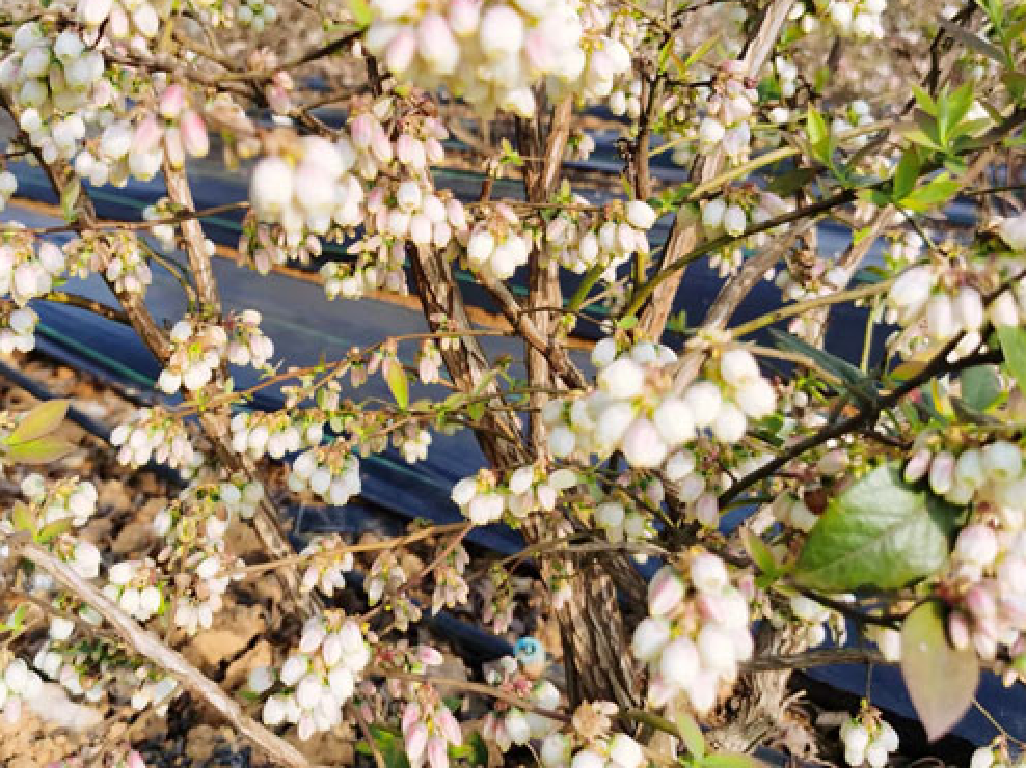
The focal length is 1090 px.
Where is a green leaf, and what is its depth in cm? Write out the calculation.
Location: (877, 536)
Endpoints: (794, 571), (952, 507)
Span in pixels = √((952 - 794)² + (571 - 507)²) = 170 px
True span ≈ 4.4 cm
Distance = focal length · true span / span in pixels = 1090 · 4.4 / 170 = 28.2 cm
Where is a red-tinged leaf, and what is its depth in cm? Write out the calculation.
Location: (935, 671)
Endpoints: (921, 605), (950, 729)
Span in pixels = √((950 - 921)² + (729 - 605)²) = 127 px
True span ≈ 3.1 cm
Distance = focal length · true span / span in pixels = 1090 · 3.1 / 127 = 26.6 cm
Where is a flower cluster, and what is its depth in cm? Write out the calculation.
Location: (482, 36)
Endpoints: (366, 32), (582, 42)
Span in pixels = √((582 - 366)² + (42 - 32)²) = 216 px
True span ≈ 5.0 cm
Distance = focal length · true span / span in pixels = 1090 · 5.0 / 216 = 25.2 cm
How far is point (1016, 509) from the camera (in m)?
0.272
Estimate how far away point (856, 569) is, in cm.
28.0
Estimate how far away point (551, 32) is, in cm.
25.9
